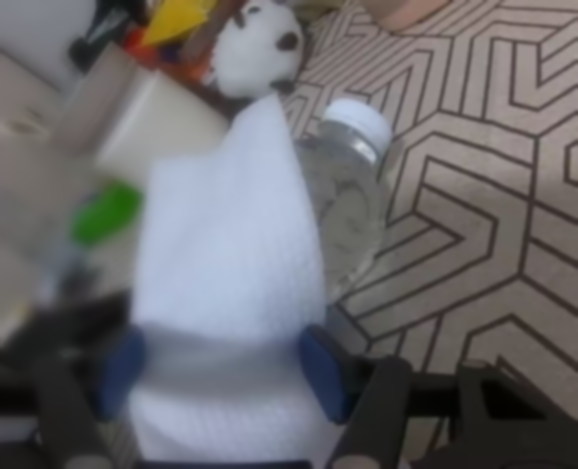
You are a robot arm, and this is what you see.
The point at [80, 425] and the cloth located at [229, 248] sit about 8.6 cm from each other.
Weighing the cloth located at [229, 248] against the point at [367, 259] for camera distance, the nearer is the cloth located at [229, 248].
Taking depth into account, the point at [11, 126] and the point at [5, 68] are 85.5 cm apart.
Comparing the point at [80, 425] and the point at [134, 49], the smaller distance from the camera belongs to the point at [80, 425].
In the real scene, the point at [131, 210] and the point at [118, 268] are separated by 9.0 cm, point to point.
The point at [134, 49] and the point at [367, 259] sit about 41.8 cm from each other.
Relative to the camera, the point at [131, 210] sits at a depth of 51.1 cm.
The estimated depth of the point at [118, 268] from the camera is 44.8 cm.
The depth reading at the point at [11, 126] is 33.1 cm.
